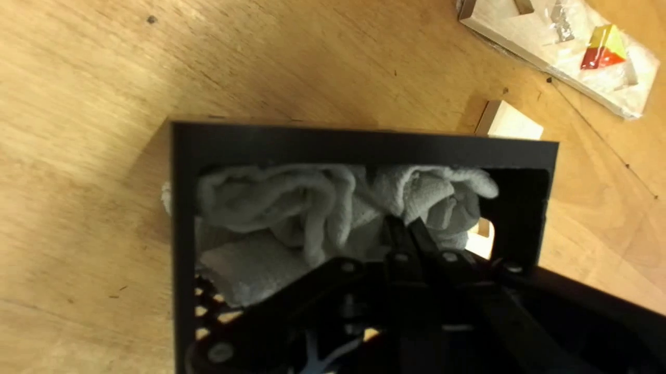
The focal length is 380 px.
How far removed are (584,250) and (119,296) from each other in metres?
0.404

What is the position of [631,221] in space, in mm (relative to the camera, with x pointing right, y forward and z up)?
(310, 399, -33)

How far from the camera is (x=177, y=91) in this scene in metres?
0.209

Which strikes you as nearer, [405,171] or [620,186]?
[405,171]

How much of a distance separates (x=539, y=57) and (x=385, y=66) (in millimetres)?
125

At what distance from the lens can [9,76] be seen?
0.180 meters

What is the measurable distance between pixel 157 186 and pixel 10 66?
8.4cm

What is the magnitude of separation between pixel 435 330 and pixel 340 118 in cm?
18.2

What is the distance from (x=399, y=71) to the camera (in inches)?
10.21

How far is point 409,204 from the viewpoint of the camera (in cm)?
16.4

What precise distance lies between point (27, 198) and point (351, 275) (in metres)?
0.179

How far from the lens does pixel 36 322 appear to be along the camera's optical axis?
20.6cm

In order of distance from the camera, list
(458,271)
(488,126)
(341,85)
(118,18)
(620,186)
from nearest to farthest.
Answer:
(458,271) < (118,18) < (341,85) < (488,126) < (620,186)

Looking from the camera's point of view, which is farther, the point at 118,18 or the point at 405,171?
the point at 118,18

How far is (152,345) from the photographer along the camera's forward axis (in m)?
0.232

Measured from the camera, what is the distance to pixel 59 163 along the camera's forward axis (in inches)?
7.66

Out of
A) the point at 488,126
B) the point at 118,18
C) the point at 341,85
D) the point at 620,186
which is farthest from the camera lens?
the point at 620,186

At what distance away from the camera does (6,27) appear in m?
0.176

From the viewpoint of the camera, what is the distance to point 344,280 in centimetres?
11.3

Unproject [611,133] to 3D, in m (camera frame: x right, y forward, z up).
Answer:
(0.260, 0.359, 0.053)

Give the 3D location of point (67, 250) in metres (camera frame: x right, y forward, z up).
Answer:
(-0.143, 0.204, -0.032)

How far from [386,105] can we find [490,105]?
0.291 feet
